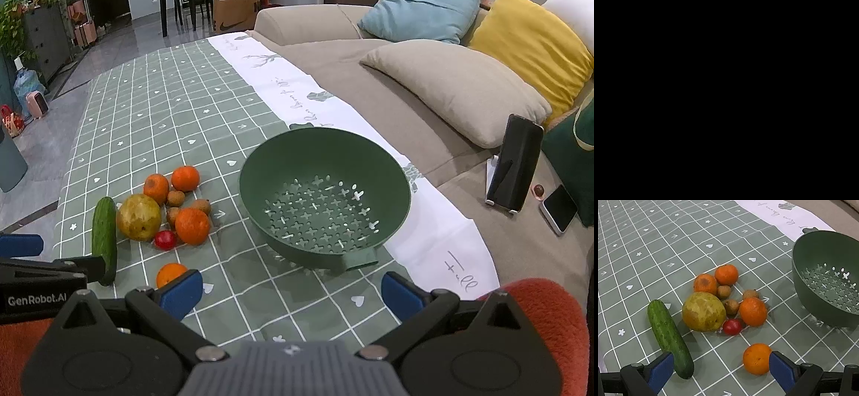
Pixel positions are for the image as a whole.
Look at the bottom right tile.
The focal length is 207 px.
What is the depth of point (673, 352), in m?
0.281
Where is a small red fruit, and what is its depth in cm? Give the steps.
Position in the image: (732, 326)
Edge pixels: (722, 327), (742, 327)
Size in the image = 742 - 722 = 20 px
Physical size: about 3.1 cm
Distance from the camera = focal length * physical size / size in the image = 207 * 3.1 / 20 = 32.1 cm
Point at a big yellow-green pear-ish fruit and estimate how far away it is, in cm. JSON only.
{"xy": [703, 311], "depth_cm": 29.2}
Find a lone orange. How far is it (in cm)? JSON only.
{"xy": [757, 358], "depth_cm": 26.7}
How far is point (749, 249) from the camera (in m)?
0.441
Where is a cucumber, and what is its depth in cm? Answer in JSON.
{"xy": [670, 338], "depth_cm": 29.3}
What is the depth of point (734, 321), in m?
0.318
